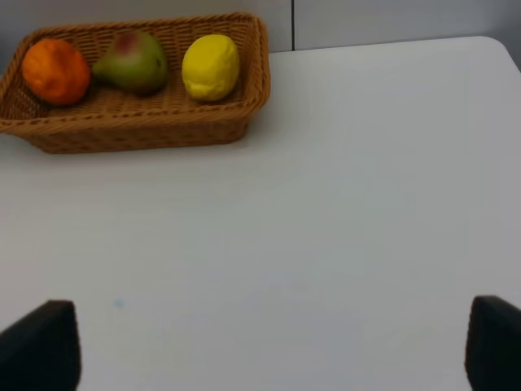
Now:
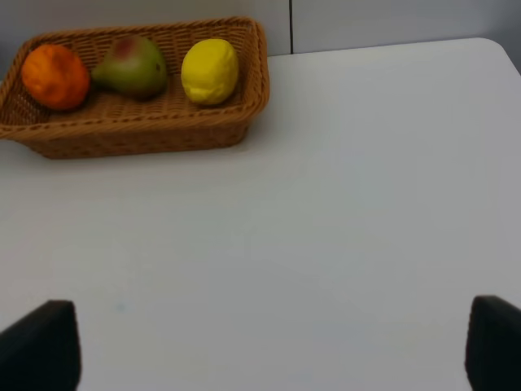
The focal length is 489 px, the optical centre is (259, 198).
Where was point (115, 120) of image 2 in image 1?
[115, 116]
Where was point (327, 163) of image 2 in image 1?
[327, 160]
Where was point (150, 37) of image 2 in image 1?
[151, 33]
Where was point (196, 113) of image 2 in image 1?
[196, 109]
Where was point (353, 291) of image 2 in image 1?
[352, 289]
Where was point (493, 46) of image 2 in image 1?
[495, 44]
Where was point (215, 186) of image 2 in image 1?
[214, 182]
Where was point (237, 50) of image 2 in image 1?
[238, 46]
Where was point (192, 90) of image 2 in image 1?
[193, 86]
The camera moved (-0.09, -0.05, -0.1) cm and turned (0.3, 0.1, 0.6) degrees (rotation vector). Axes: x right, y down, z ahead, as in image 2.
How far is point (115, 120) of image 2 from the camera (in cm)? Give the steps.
Same point in image 1: (115, 116)
Lens distortion: small
Without the rotation = (115, 116) rotated by (-0.3, -0.1, -0.6) degrees = (113, 120)
Disparity in x = 113 - 115 = -2 px, too small to triangulate
Estimated depth ≈ 49.9 cm
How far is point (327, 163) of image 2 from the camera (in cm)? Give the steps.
Same point in image 1: (327, 160)
Lens distortion: small
Without the rotation = (327, 160) rotated by (-0.3, -0.1, -0.6) degrees = (326, 162)
Disparity in x = 326 - 327 = -1 px, too small to triangulate
Estimated depth ≈ 52.6 cm
